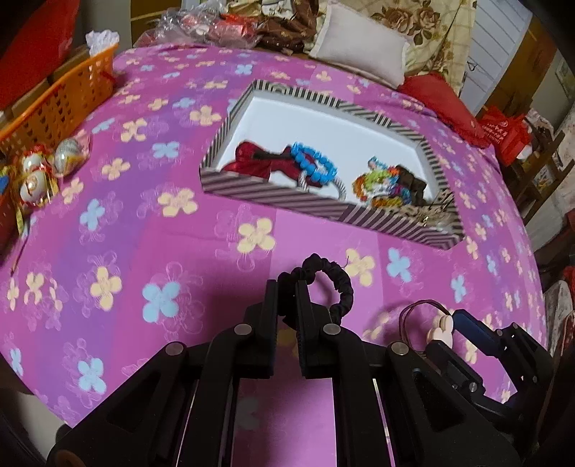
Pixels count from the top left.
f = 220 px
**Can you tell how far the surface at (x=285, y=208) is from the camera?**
Depth: 23.0 centimeters.

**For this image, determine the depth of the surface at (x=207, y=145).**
Estimated at 26.1 centimeters.

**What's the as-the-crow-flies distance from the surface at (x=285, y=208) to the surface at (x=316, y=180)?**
Roughly 4.8 centimeters.

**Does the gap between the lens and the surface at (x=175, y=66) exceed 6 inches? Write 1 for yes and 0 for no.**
1

